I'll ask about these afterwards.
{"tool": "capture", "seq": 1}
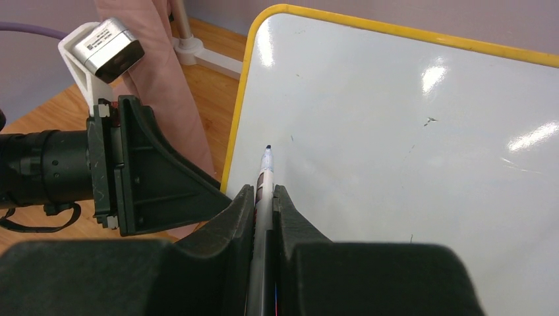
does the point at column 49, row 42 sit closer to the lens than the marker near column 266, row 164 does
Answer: no
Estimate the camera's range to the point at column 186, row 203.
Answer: 22.1 centimetres
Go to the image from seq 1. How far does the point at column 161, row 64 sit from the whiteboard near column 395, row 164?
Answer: 22.0 centimetres
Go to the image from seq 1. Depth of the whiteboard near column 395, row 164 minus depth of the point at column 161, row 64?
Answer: -6.7 centimetres
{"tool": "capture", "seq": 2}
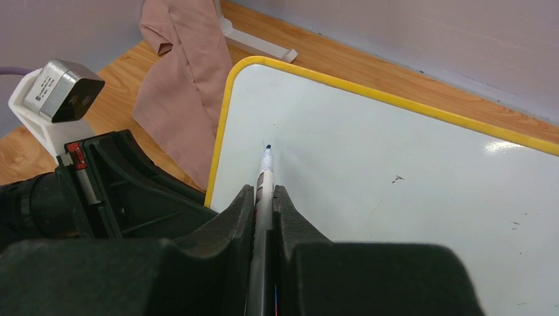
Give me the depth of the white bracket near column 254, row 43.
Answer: 56.6 centimetres
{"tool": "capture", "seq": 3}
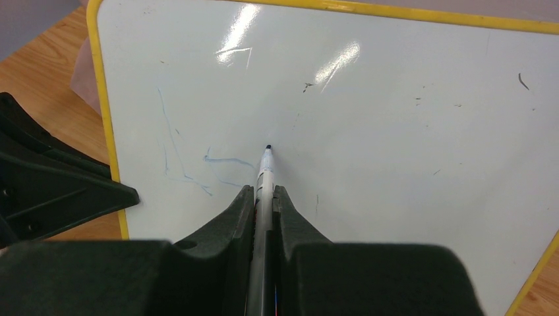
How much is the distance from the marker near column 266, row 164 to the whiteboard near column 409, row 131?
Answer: 10.1 centimetres
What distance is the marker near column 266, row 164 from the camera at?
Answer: 17.4 centimetres
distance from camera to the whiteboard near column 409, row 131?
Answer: 19.4 centimetres
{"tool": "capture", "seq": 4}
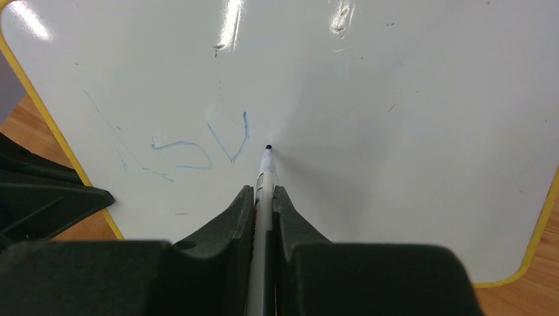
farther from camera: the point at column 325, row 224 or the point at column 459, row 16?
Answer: the point at column 325, row 224
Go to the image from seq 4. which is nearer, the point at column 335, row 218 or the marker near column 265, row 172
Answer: the marker near column 265, row 172
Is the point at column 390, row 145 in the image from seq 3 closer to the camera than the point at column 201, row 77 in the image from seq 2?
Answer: yes
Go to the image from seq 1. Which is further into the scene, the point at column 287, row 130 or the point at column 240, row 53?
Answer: the point at column 240, row 53
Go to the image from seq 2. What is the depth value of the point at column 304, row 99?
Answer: 19.1 centimetres
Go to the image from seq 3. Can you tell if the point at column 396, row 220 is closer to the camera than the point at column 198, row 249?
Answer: no
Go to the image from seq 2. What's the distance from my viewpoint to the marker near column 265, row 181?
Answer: 15.2 centimetres
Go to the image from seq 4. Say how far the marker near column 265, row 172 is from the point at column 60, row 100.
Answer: 15.1 centimetres
